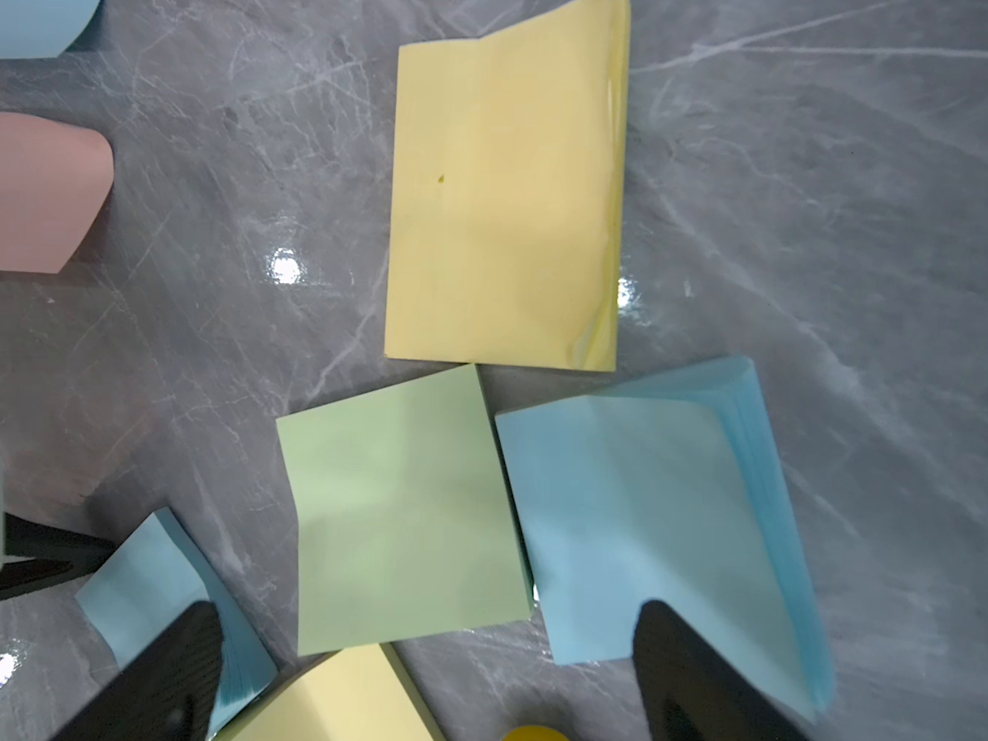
**Question:** In the picture, would the pink page at pixel (43, 176) be moved right or left to get to the top yellow page at pixel (509, 112)?
**Answer:** Right.

**Question:** Would the gripper, opening to 5 centimeters, be wide enough for the top yellow page at pixel (509, 112)? True or false?
**Answer:** False.

**Question:** Relative to the blue page at pixel (24, 14), where is the top yellow page at pixel (509, 112) along the camera's left/right, up/down and forward/back axes? A rough figure will do.
**Answer:** Right by 20 centimeters; down by 7 centimeters; back by 6 centimeters.

**Question:** Which way in the image, up or down, should the robot move the blue page at pixel (24, 14) to put it at the pink page at pixel (43, 176)?
**Answer:** Down.

